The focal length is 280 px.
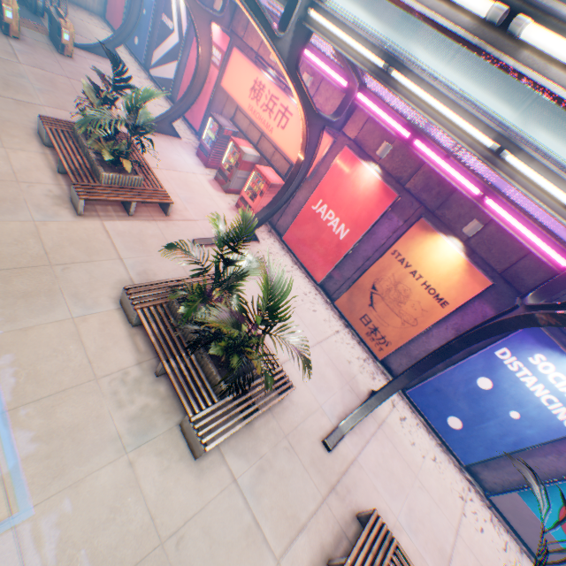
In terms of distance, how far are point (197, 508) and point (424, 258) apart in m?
8.29

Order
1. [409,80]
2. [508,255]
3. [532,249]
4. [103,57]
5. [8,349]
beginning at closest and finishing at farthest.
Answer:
[409,80] < [8,349] < [532,249] < [508,255] < [103,57]

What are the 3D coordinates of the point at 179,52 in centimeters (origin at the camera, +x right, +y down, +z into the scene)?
(-533, -1191, 1463)

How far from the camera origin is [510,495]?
8.12 metres

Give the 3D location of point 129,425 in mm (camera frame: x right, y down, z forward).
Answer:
(-2866, 2667, 5285)

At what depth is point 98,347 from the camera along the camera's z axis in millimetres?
5891

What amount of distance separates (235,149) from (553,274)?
11328 millimetres

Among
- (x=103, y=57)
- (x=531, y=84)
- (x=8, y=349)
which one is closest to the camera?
(x=531, y=84)

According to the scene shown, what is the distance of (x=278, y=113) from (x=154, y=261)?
7537mm

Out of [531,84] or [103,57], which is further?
[103,57]

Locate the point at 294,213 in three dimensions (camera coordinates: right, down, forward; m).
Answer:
(0.49, -2.87, 11.68)

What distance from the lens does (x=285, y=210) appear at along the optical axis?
39.3ft

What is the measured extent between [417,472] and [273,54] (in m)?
11.2

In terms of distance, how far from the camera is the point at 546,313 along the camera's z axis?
4.32 metres

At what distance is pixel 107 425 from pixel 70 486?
0.94m

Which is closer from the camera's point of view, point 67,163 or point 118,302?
point 118,302

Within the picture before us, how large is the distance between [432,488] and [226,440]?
6247 millimetres

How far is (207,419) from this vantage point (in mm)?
5461

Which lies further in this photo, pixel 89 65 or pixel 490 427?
pixel 89 65

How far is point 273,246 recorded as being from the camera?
11.9 meters

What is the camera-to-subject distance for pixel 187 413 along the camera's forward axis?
539cm

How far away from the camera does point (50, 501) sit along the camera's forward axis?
4188mm

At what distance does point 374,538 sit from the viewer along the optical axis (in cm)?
611
